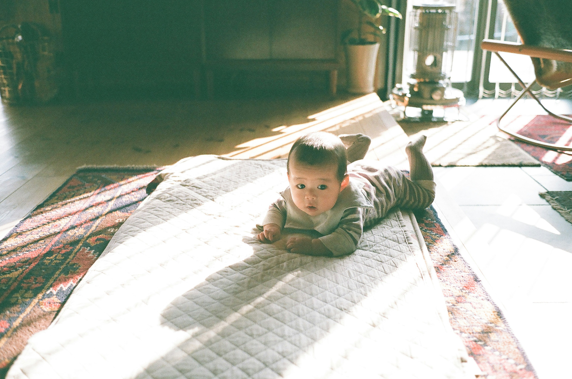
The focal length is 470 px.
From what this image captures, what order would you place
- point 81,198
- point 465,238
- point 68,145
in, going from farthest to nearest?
point 68,145, point 81,198, point 465,238

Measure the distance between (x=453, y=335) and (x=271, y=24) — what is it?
3.36 meters

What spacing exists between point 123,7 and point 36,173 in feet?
6.84

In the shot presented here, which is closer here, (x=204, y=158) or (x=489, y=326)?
(x=489, y=326)

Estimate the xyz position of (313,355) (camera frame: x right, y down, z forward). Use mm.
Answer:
(61, 369, 1034)

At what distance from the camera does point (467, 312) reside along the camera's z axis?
123cm

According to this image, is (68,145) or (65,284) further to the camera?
(68,145)

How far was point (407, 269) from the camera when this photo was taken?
4.42ft

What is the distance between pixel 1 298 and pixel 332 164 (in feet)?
3.35

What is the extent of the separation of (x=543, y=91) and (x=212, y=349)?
400 centimetres

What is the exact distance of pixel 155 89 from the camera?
433 cm

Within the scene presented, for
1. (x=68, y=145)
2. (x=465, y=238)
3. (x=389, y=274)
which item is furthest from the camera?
(x=68, y=145)

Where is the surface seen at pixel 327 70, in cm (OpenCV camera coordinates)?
(36, -105, 412)

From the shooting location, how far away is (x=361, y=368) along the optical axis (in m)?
1.00

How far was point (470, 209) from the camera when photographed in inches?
76.8

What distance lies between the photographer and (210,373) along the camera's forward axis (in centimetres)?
99

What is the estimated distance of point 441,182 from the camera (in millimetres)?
2223

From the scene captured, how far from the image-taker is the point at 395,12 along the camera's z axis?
378 cm

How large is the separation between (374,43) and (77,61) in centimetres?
253

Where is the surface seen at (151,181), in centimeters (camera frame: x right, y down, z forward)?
(-60, -4, 208)

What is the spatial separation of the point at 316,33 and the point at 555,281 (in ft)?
9.96

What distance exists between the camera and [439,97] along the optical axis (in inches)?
134
